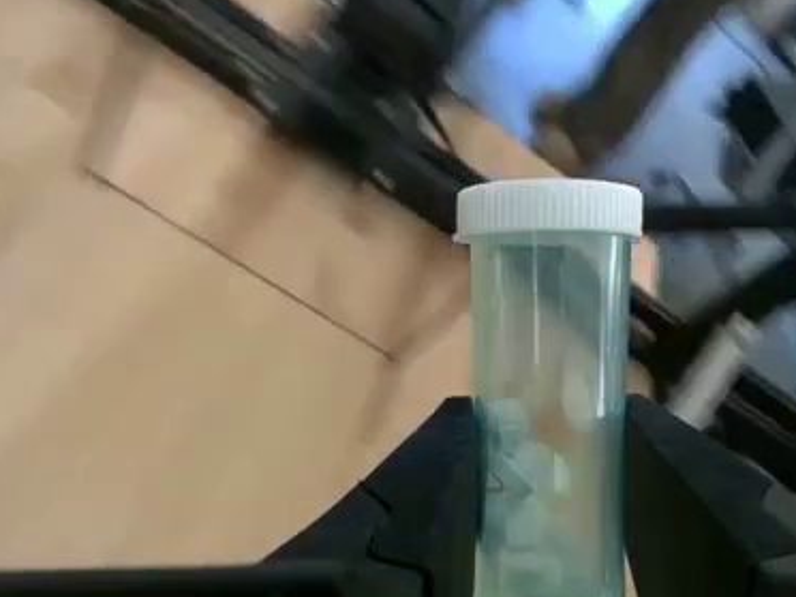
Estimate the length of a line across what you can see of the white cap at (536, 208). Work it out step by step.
Physical size ≈ 2.5 cm
Edge pixels: (458, 210), (640, 206)
Size in pixels = √((640 − 458)² + (210 − 206)²) = 182 px
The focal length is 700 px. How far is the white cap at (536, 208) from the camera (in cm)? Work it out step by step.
Depth = focal length × physical size / size in pixels = 700 × 2.5 / 182 = 9.6 cm
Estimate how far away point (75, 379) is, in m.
0.321
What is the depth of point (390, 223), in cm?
56.1
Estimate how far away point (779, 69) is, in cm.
205.3
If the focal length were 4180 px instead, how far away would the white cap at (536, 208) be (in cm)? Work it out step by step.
Depth = focal length × physical size / size in pixels = 4180 × 2.5 / 182 = 57.4 cm
